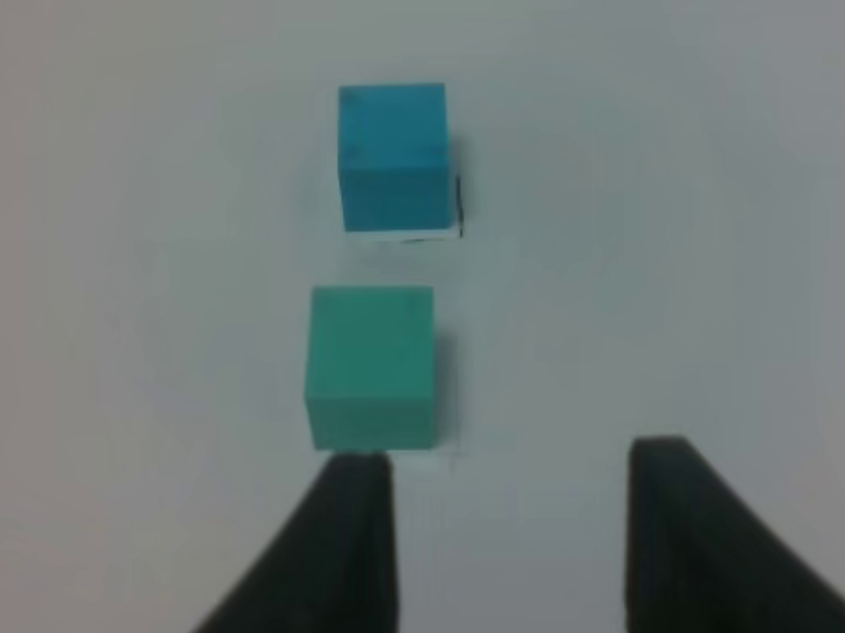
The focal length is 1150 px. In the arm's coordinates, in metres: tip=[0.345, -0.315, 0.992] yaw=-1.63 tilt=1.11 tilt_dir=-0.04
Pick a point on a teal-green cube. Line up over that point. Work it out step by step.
Teal-green cube: at (368, 362)
Where the gripper would land: below the image
Offset right in the image ≈ -0.030 m
Offset up in the image ≈ 0.146 m
Image right, in the arm's axes = (cos(yaw), sin(yaw)) = (cos(-1.63), sin(-1.63)) = (-0.059, -0.998)
Image up, in the arm's axes = (-sin(yaw), cos(yaw)) = (0.998, -0.059)
Move = offset right × image right + offset up × image up = -0.030 × (-0.059, -0.998) + 0.146 × (0.998, -0.059) = (0.147, 0.021) m
New position = tip + move = (0.345, -0.315) + (0.147, 0.021) = (0.492, -0.294) m
Length of the move = √(0.147² + 0.021²) = 0.148 m
Already lined up (within 0.02 m)? 0.148 ≥ 0.02, so no
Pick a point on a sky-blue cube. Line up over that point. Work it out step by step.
Sky-blue cube: at (393, 153)
Where the gripper would land: below the image
Offset right in the image ≈ -0.024 m
Offset up in the image ≈ 0.230 m
Image right, in the arm's axes = (cos(yaw), sin(yaw)) = (cos(-1.63), sin(-1.63)) = (-0.059, -0.998)
Image up, in the arm's axes = (-sin(yaw), cos(yaw)) = (0.998, -0.059)
Move = offset right × image right + offset up × image up = -0.024 × (-0.059, -0.998) + 0.230 × (0.998, -0.059) = (0.231, 0.010) m
New position = tip + move = (0.345, -0.315) + (0.231, 0.010) = (0.576, -0.305) m
Length of the move = √(0.231² + 0.010²) = 0.231 m
Already lined up (within 0.02 m)? 0.231 ≥ 0.02, so no
